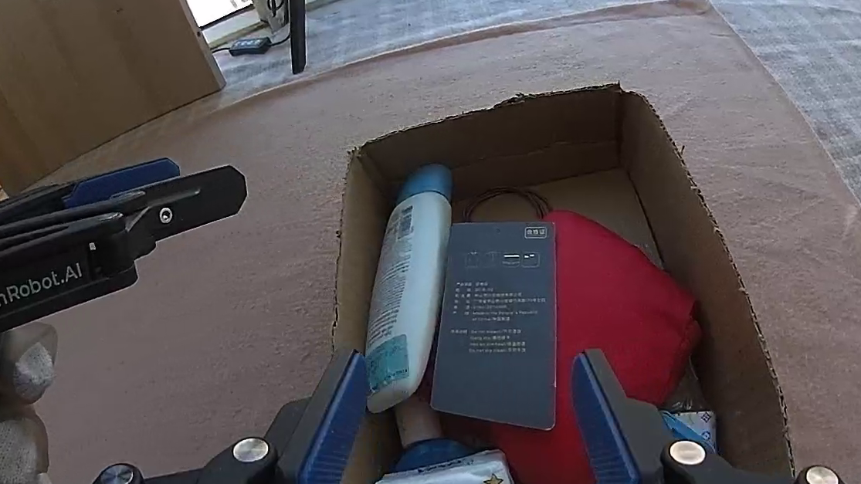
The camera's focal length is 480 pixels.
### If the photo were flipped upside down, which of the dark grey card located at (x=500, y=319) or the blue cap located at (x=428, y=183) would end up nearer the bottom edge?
The blue cap.

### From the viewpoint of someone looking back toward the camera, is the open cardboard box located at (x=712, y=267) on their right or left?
Left.

